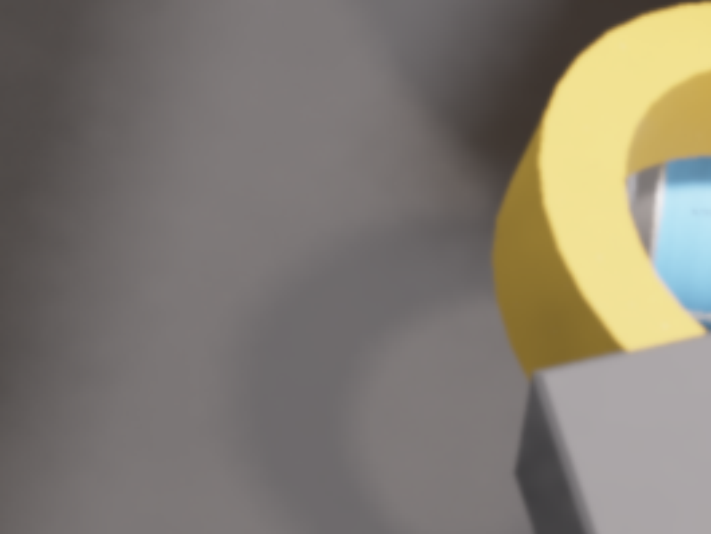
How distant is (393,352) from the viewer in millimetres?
503

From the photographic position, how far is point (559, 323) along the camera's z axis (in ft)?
1.314

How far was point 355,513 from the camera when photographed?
18.65 inches

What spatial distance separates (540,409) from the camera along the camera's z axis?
35.0cm

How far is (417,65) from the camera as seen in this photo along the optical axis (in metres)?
0.565

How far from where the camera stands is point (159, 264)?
0.518 m

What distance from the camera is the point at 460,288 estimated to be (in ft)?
1.693

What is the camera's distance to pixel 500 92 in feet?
1.834
